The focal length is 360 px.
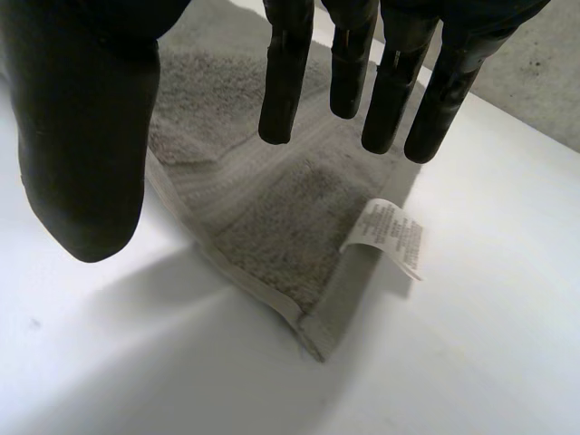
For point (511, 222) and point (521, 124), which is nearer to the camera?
point (511, 222)

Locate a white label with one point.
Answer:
[388,233]

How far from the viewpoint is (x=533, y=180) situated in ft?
1.44

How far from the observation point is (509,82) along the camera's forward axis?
22.15 inches

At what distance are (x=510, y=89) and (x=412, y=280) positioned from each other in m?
0.46

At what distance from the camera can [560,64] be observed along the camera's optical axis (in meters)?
0.52

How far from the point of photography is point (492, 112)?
1.807 ft

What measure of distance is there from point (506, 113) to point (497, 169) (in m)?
0.20

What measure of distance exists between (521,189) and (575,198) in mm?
82

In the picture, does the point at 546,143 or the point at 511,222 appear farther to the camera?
the point at 546,143

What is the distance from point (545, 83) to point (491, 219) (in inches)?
12.68

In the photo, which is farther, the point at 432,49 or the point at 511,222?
the point at 432,49

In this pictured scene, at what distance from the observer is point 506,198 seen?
39.4 centimetres

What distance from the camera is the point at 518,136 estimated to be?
1.688 feet

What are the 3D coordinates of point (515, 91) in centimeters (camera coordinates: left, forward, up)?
(-36.3, 56.2, 19.5)

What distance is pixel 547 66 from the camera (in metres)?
0.53

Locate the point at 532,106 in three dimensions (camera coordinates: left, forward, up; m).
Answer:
(-0.385, 0.554, 0.169)

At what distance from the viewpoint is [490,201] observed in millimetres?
383
